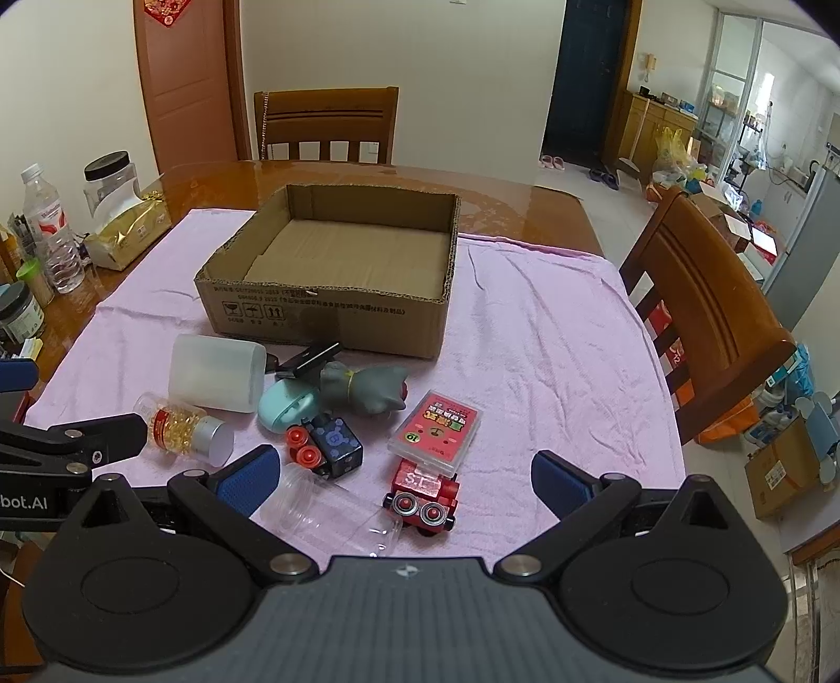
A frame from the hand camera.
* **the grey figurine major axis length (cm):** 7.0
* **farther target (the grey figurine, the cardboard box at <354, 266>):** cardboard box
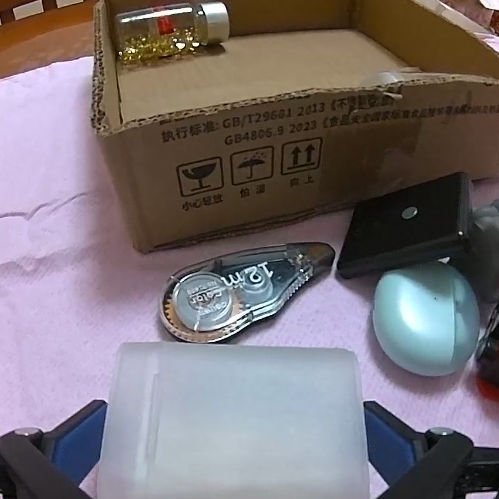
* **the correction tape major axis length (cm):** 8.4
